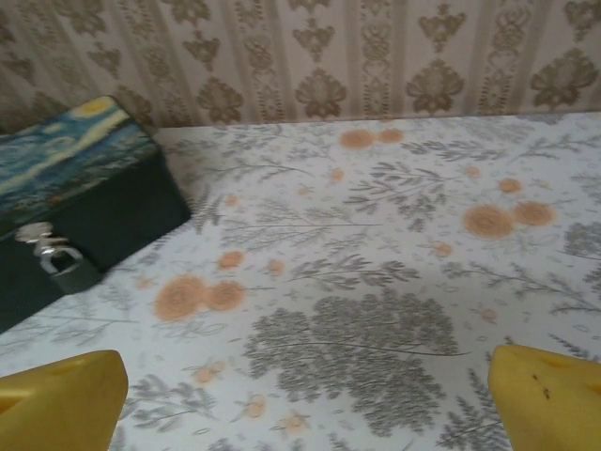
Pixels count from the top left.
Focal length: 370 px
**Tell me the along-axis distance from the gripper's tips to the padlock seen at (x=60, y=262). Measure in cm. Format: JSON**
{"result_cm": 20.5}

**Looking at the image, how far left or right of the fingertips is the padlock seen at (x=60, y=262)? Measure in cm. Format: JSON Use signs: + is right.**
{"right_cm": -21.1}

